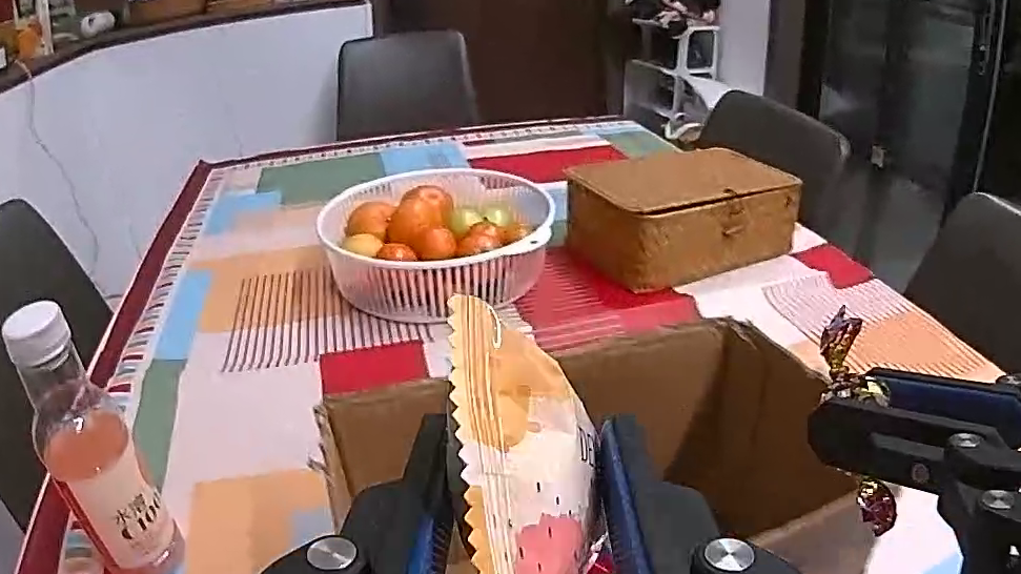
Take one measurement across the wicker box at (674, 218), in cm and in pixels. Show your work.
True size ~ 29.0 cm
Endpoints: (565, 239), (801, 194)
Apparent size = sqrt((801 - 565)**2 + (239 - 194)**2) = 240 px
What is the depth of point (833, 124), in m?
1.91
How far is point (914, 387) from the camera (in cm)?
15.3
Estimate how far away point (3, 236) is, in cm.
69.4
